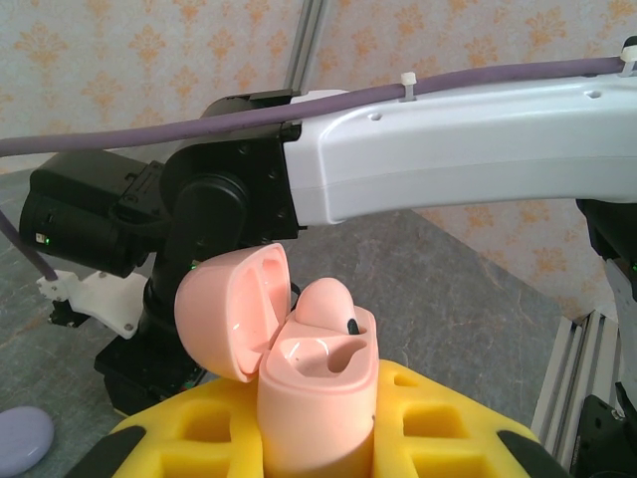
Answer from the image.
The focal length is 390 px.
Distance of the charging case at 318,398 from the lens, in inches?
About 2.2 in
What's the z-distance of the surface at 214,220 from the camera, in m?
About 0.182 m
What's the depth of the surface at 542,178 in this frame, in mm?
About 182 mm
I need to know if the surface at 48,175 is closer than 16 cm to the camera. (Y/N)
N
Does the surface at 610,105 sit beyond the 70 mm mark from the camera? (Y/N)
Y
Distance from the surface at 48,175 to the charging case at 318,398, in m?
About 0.214 m
